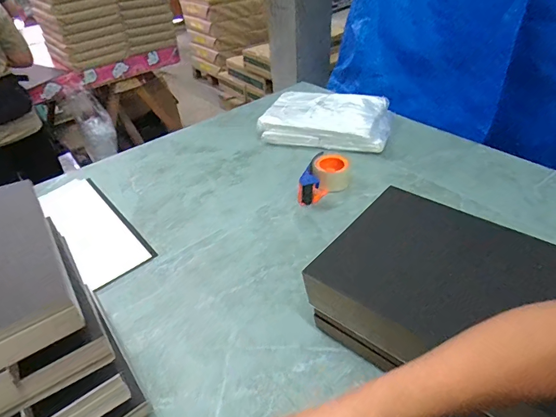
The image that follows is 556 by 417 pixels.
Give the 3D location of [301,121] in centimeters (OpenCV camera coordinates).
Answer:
(6.6, -23.9, 105.1)

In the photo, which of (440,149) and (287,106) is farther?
(287,106)

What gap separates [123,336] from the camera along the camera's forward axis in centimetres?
62.2

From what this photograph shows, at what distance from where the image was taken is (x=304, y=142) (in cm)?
104.7

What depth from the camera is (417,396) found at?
10.16 inches

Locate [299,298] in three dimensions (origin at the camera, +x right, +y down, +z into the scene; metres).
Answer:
(0.037, 0.155, 0.662)

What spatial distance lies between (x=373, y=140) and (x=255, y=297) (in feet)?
1.746

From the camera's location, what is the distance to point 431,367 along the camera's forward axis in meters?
0.265

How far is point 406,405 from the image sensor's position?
0.256 metres

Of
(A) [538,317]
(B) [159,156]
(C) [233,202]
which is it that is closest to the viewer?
(A) [538,317]

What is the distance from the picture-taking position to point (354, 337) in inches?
21.63

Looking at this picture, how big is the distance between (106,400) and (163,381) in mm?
133

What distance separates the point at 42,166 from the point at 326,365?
160.2 centimetres

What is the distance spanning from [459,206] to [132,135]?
199.7cm

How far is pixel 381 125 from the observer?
1031 mm

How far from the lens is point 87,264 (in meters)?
0.779

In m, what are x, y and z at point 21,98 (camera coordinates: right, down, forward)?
(-1.053, -0.452, 1.571)

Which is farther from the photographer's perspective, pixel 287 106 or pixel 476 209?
pixel 287 106

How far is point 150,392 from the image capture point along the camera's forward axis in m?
0.549

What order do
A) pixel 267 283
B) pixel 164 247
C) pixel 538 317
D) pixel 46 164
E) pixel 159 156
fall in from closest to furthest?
pixel 538 317
pixel 267 283
pixel 164 247
pixel 159 156
pixel 46 164

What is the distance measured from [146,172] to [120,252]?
0.302 metres

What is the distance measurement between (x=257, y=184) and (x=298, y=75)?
1702 millimetres

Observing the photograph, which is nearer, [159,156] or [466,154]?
[466,154]
